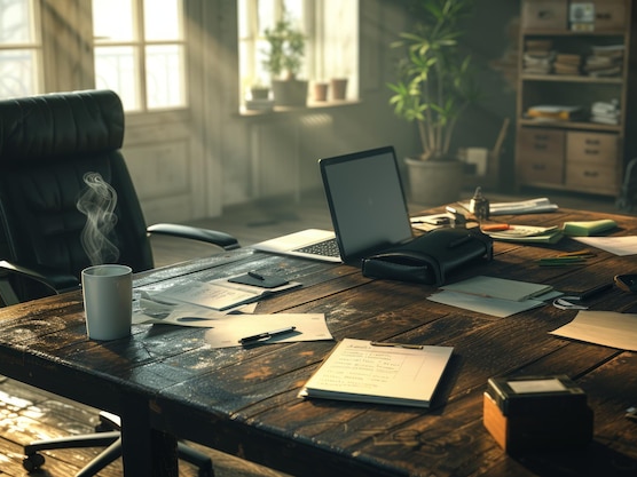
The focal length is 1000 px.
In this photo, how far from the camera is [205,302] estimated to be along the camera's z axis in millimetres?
2244

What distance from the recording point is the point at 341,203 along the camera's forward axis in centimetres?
264

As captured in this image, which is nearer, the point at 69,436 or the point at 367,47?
the point at 69,436

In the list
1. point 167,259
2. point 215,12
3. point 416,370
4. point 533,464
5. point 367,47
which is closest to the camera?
point 533,464

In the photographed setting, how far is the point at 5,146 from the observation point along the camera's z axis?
9.59 feet

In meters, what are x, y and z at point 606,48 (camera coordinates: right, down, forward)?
(2.04, -1.35, 7.04)

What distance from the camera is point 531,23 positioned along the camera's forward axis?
736 cm

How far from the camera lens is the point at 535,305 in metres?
2.23

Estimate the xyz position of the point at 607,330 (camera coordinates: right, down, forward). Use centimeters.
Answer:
(59, 19, 204)

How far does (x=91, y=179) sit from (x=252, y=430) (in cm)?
178

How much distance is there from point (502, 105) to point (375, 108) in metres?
1.04

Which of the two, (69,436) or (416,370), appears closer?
(416,370)

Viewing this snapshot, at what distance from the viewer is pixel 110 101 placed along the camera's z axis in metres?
3.23

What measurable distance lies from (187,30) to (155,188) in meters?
1.03

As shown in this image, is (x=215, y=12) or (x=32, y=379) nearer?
(x=32, y=379)

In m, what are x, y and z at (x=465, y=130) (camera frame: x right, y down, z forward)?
(1.23, -0.90, 8.32)

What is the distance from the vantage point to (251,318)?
213 centimetres

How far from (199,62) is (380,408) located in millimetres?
5164

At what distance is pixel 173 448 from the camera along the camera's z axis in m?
2.11

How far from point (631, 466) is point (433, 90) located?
721 cm

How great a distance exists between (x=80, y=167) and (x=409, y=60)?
5182mm

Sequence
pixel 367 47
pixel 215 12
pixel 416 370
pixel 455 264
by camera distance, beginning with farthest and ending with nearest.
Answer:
pixel 367 47, pixel 215 12, pixel 455 264, pixel 416 370

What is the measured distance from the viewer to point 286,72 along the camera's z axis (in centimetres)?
711
